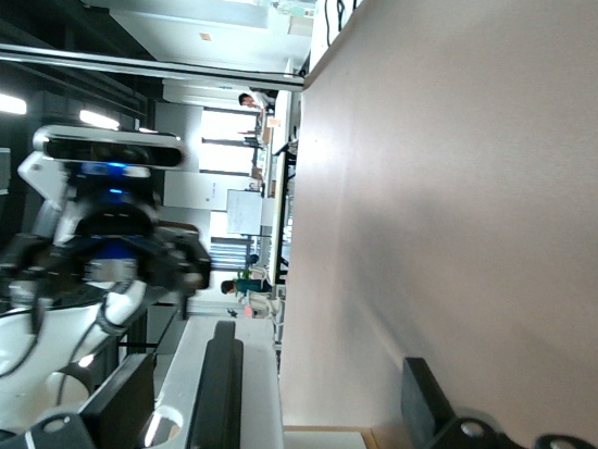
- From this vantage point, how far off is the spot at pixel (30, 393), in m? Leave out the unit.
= 0.693
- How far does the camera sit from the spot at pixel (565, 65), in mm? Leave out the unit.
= 195
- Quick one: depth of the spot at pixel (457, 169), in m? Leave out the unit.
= 0.300
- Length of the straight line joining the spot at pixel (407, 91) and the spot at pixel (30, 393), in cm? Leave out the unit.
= 73.2
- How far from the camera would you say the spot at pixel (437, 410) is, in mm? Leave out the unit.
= 115
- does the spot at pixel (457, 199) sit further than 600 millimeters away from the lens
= nope
